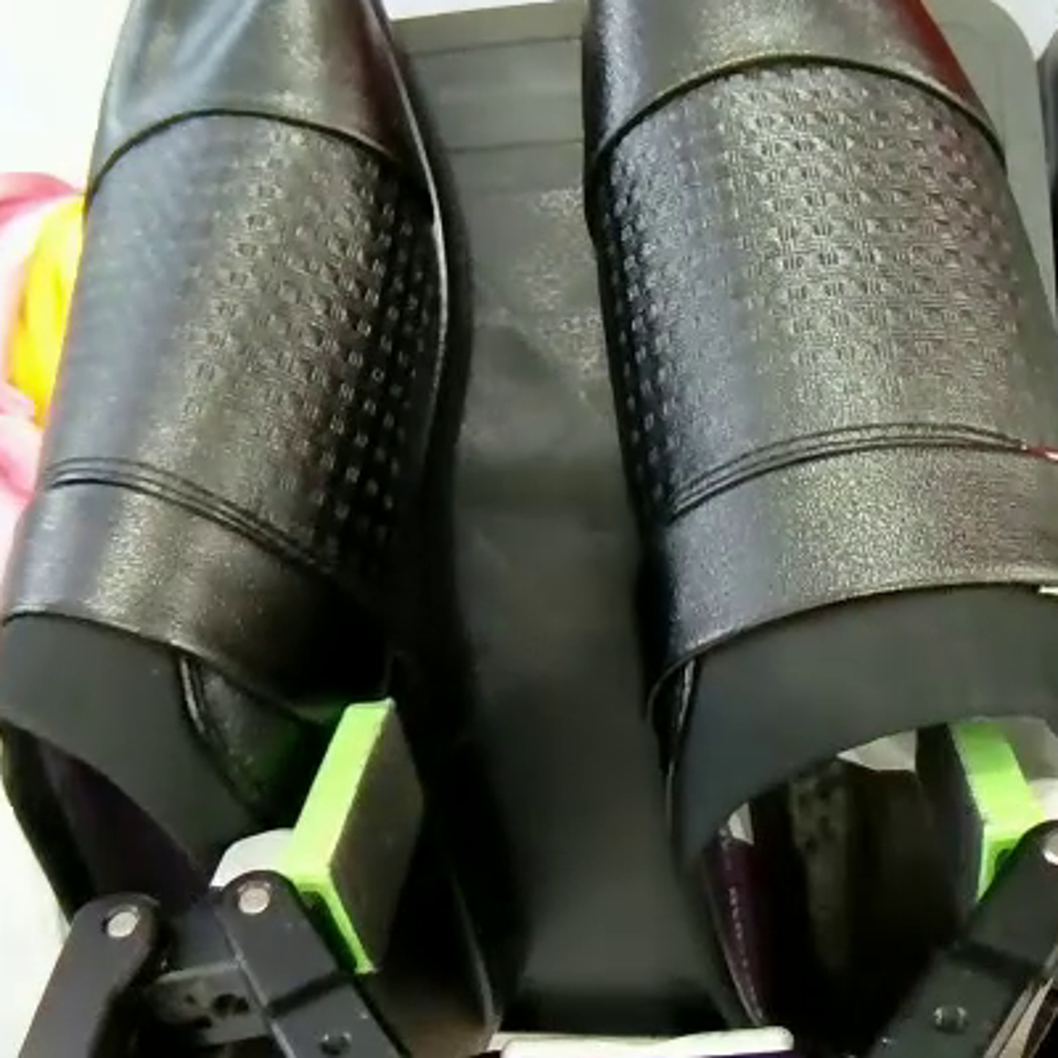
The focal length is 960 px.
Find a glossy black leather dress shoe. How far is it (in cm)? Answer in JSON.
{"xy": [845, 398], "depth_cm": 13.0}
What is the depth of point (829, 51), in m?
0.151
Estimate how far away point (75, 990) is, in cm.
7.5
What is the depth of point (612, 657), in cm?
21.2
